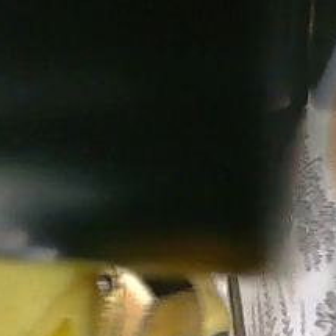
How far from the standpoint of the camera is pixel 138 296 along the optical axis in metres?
0.10

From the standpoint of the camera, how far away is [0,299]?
0.11 metres

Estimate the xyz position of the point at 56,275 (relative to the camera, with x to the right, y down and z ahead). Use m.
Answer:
(-0.019, 0.018, 0.107)

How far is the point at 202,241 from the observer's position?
74 millimetres

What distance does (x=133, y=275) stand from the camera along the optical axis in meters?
0.10

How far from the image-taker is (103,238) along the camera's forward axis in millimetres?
74

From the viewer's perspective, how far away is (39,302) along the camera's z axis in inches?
4.24

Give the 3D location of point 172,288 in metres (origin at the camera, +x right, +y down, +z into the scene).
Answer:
(0.001, 0.019, 0.097)

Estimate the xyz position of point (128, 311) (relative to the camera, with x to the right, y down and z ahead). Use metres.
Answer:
(-0.006, 0.023, 0.100)

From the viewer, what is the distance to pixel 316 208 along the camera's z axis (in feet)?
0.76

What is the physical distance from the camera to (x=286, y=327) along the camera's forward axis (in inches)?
10.90

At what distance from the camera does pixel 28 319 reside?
0.11 m
